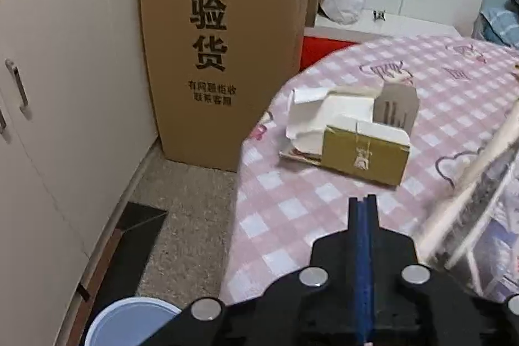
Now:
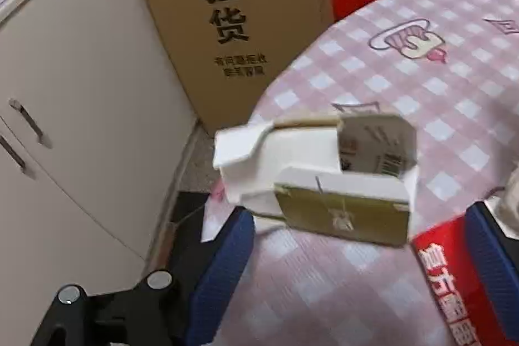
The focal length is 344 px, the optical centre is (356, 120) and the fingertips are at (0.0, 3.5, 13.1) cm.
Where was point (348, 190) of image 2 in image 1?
[374, 134]
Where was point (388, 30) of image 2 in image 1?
[373, 62]
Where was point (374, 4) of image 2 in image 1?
[366, 45]
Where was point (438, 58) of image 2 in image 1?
[408, 84]
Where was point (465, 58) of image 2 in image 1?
[425, 87]
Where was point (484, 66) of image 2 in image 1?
[438, 93]
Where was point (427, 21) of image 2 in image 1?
[401, 62]
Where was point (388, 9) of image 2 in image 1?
[373, 50]
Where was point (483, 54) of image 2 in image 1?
[438, 87]
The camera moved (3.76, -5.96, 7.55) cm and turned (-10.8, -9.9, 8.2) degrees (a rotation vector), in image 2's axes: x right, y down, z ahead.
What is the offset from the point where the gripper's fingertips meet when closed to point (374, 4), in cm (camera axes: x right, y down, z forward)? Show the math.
Same point in image 1: (366, 45)
Lens distortion: too large to triangulate
Depth ≈ 26.2 cm
Right of the camera ≈ 1.4 cm
Down from the camera ≈ -9.2 cm
Offset = (right, down, depth) − fingertips = (1.4, -9.2, 26.2) − (0.0, 3.5, 13.1) = (1.4, -12.7, 13.1) cm
Between the fingers? no
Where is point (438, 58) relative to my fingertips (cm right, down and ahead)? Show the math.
Same point in image 1: (408, 84)
Lens distortion: small
Corrected for the turn = (408, 84) rotated by (10.8, 9.9, -8.2) degrees = (463, 1)
Disparity in y = 1 − 58 = -57 px
Pixels from centre = 1 − 120 = -119 px
Depth = (focal length × move down − pixels from centre × move ahead) / disparity = (344 × (-5.96) − (-119) × 7.55) / (-57) = (-2050.24 − (-898.45)) / (-57) = -1151.79 / (-57) = 20.2 cm
Right of the camera = (x − centre x) × depth / focal length = (438 − 356) × 20.2 / 344 = 4.8 cm
Down from the camera = (y − centre y) × depth / focal length = (58 − 120) × 20.2 / 344 = -3.6 cm
Offset = (right, down, depth) − fingertips = (4.8, -3.6, 20.2) − (0.0, 3.5, 13.1) = (4.8, -7.1, 7.1) cm
Between the fingers? no
